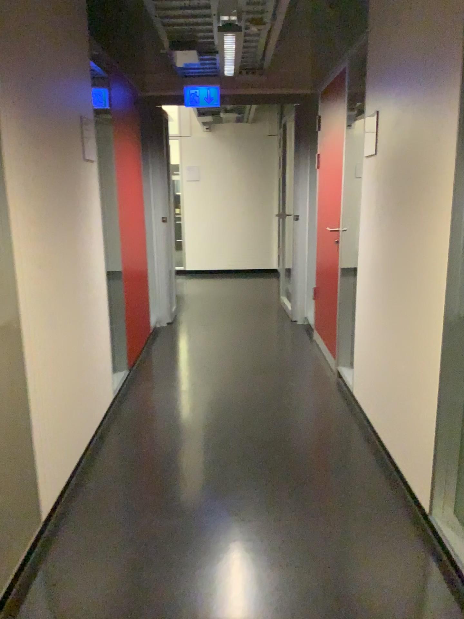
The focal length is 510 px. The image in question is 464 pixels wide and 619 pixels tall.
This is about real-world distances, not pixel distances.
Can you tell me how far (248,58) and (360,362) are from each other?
2.49 metres

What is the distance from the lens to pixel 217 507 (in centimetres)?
219

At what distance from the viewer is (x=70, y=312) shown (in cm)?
241

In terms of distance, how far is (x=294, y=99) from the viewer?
489 cm

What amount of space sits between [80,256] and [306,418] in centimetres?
159

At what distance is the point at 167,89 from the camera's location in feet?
15.5

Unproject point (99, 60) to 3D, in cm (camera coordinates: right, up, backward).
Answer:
(-77, 142, -302)

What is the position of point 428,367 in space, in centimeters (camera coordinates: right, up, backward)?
(73, -24, -191)

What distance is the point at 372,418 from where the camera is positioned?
2.73 metres

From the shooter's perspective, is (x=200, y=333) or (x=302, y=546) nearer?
(x=302, y=546)

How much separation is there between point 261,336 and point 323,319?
42.6 inches

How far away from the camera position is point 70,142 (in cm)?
242

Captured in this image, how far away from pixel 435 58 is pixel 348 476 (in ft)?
5.92

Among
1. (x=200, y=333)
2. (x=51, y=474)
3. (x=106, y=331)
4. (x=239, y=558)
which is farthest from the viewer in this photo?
(x=200, y=333)

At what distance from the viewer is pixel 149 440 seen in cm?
281

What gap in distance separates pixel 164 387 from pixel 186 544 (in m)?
1.69

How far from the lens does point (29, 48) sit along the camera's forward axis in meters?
1.90

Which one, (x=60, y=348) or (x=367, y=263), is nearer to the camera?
(x=60, y=348)

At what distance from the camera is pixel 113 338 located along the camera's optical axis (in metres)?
3.40

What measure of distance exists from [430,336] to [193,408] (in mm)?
1751

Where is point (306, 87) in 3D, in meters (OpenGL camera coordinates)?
(0.69, 1.96, -4.67)

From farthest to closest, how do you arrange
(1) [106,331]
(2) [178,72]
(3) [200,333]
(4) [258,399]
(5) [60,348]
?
(3) [200,333] → (2) [178,72] → (4) [258,399] → (1) [106,331] → (5) [60,348]

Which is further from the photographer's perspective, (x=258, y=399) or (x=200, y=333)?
(x=200, y=333)
